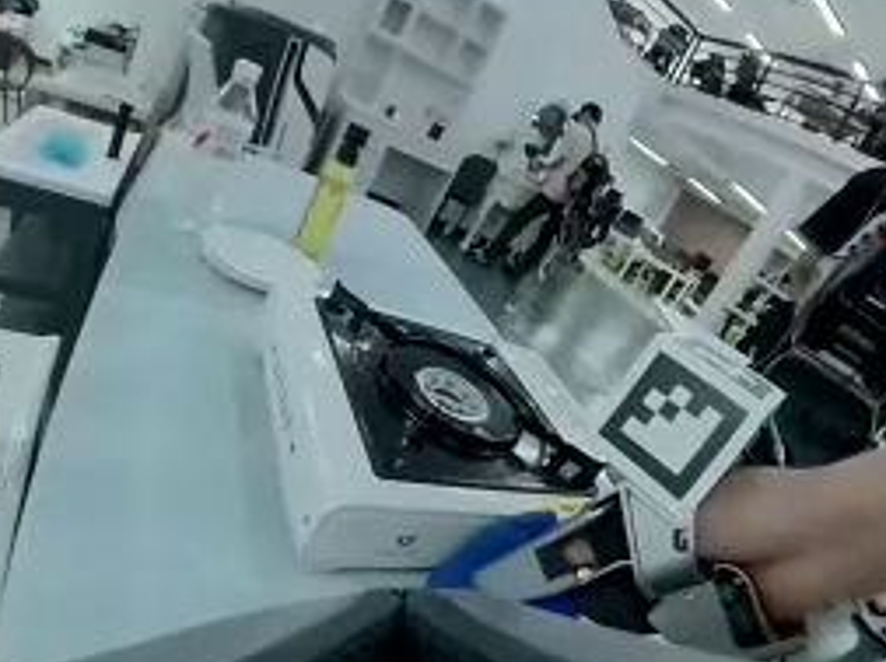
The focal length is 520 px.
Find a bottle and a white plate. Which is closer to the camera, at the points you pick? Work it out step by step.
Bottle: pixel (337, 176), depth ≈ 70.0 cm
White plate: pixel (250, 257), depth ≈ 62.9 cm
Depths: 62.9 < 70.0
Answer: white plate
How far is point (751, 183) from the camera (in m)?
5.22
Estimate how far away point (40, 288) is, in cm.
132.3
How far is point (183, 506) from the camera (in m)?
0.32
